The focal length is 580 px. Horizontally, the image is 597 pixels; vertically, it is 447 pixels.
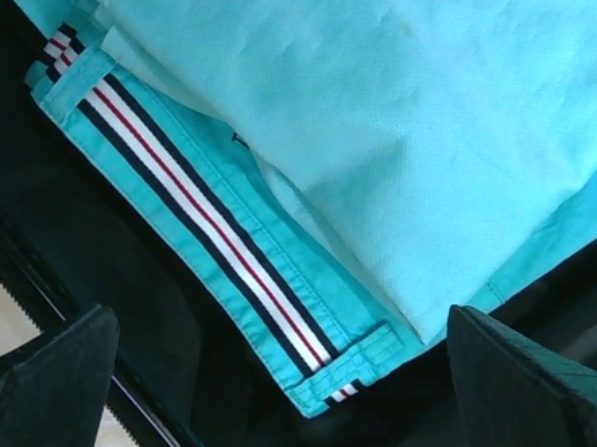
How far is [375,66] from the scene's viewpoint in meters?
0.213

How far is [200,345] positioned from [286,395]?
4.7 centimetres

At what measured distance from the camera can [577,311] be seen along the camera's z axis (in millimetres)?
262

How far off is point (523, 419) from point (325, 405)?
168 millimetres

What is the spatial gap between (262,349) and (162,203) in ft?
0.250

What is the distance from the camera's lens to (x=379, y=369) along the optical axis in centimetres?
25.7

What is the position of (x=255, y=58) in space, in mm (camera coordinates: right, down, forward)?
(-15, -58, 207)

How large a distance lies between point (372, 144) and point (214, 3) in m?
0.075

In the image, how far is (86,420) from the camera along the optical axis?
4.82 inches

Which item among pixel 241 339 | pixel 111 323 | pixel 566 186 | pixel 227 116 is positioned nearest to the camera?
pixel 111 323

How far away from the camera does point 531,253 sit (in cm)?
25.9

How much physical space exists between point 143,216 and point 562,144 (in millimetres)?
174

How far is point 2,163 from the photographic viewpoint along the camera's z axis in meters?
0.207

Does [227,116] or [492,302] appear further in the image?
[492,302]

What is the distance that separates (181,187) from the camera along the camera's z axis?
0.785 feet

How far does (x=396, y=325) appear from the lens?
25.3 cm

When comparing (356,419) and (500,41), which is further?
(356,419)

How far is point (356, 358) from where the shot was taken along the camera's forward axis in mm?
253

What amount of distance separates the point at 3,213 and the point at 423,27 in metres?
0.163

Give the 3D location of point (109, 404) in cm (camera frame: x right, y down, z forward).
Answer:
(-6.3, 6.1, 19.1)

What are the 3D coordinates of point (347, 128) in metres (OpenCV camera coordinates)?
(0.017, -0.034, 0.213)

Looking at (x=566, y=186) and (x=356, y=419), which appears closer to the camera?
(x=566, y=186)

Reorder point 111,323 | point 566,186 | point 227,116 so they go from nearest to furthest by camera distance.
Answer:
point 111,323
point 227,116
point 566,186
